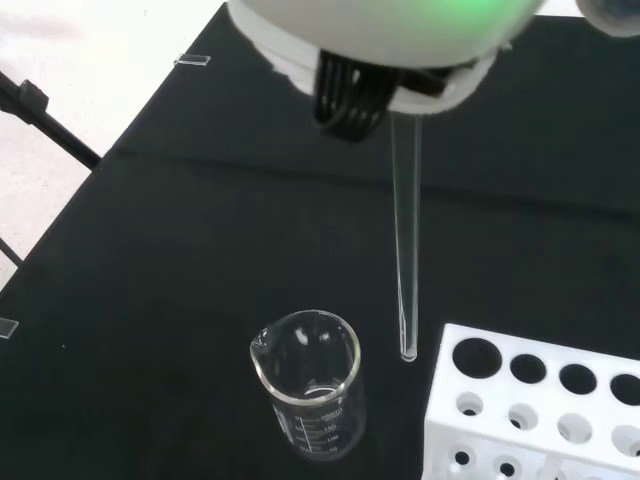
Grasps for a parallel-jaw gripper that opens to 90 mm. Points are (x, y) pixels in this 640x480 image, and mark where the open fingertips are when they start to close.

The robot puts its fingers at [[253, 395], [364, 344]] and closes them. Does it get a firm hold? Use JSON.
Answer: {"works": true}

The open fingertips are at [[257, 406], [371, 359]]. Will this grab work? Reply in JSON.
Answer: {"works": true}

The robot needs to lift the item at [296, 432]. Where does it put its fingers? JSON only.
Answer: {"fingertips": [[246, 392], [375, 358]]}

